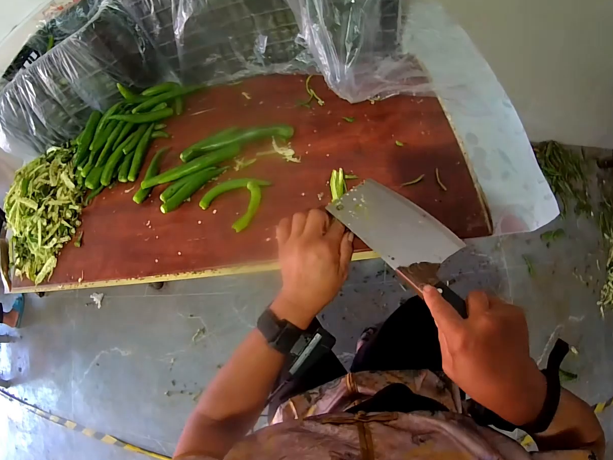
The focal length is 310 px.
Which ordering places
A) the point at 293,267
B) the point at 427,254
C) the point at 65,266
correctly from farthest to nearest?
the point at 65,266
the point at 293,267
the point at 427,254

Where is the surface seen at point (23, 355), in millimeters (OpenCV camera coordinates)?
(-1619, 707, 1120)

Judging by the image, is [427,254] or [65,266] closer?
[427,254]

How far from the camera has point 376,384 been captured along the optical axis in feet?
1.316

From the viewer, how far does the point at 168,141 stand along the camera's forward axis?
536mm

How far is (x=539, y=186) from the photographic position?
412mm

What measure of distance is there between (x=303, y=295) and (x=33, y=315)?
179.4 centimetres

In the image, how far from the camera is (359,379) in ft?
1.368

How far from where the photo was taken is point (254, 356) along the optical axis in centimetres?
33.2

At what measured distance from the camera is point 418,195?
1.408 feet

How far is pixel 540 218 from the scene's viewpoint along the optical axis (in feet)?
1.276

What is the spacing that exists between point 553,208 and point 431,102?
0.277 metres

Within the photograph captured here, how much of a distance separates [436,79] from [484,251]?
85.6 cm

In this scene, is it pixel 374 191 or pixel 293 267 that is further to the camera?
pixel 374 191

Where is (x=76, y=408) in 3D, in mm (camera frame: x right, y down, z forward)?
(-1066, 838, 983)

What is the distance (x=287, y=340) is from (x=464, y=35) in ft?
2.510

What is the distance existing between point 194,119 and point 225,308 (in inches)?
31.86

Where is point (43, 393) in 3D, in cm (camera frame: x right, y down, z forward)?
(-137.7, 85.4, 102.3)

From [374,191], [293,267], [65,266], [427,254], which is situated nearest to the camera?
[427,254]

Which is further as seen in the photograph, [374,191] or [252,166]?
[252,166]

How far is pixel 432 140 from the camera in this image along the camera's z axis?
0.463 meters

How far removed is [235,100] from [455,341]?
0.535 metres

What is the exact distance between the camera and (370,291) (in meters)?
1.126
